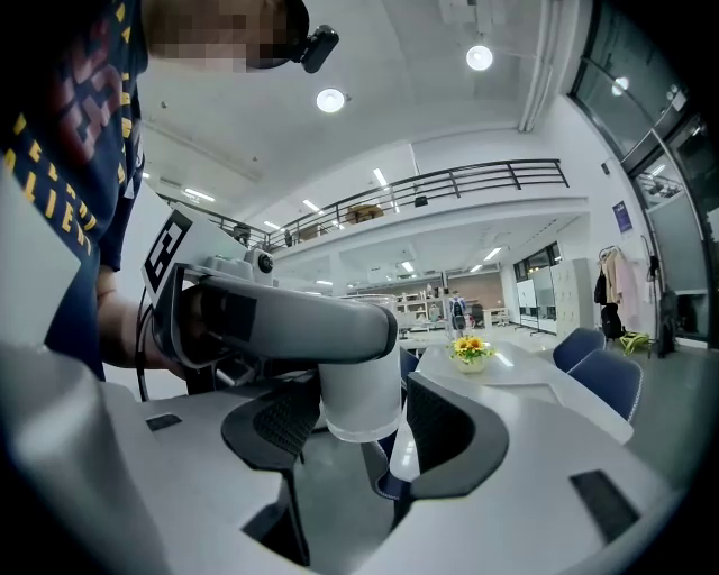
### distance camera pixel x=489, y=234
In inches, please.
About 136 inches

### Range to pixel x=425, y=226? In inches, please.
About 112 inches

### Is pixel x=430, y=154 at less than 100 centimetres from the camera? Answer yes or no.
No

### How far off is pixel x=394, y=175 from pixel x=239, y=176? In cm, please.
About 527 centimetres

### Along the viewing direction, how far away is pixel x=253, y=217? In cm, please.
About 585 centimetres

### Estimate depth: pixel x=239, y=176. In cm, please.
About 432 centimetres

